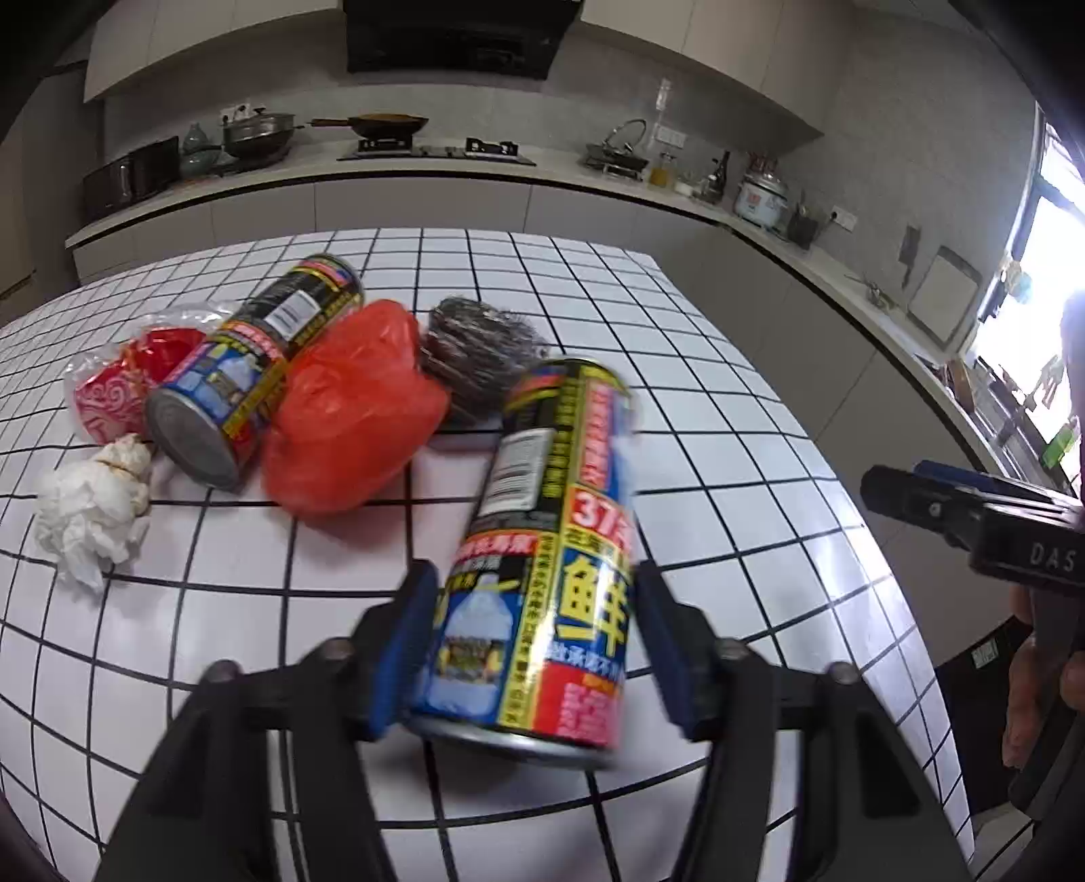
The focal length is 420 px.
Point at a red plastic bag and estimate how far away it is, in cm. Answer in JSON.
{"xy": [359, 406], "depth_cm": 11.7}
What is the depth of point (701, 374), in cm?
26.8
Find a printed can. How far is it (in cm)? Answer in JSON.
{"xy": [525, 665], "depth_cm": 7.9}
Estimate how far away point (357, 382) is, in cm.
12.2
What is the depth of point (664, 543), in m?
0.166
